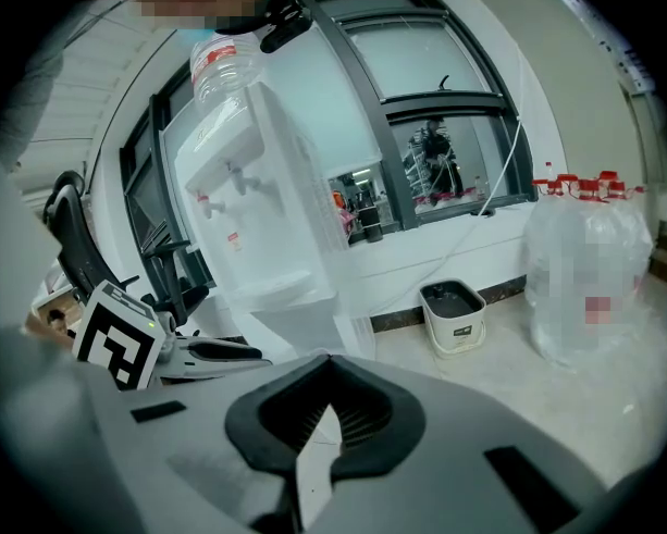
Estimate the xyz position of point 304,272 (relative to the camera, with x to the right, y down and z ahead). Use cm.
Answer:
(-5.5, 1.0, 30.1)

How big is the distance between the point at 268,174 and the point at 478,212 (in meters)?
0.95

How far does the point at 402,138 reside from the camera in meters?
0.79

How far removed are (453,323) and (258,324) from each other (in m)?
0.56

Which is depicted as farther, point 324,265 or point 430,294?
point 430,294

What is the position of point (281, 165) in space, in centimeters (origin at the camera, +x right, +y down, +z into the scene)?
(-8.3, -16.1, 23.2)

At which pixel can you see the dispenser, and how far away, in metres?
(259, 207), 0.296 metres

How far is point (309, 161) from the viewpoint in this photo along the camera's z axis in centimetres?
34.6

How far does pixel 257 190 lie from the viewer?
286mm

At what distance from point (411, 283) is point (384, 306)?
0.15 meters

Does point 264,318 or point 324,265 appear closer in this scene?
point 324,265

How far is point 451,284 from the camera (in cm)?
55.8

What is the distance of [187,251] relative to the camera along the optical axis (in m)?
1.11

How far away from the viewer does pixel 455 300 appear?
526mm

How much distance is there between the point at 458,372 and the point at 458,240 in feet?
1.52

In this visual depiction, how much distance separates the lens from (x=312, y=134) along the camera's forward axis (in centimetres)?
78.7

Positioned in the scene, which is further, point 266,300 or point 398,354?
point 398,354

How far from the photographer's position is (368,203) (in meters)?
0.73
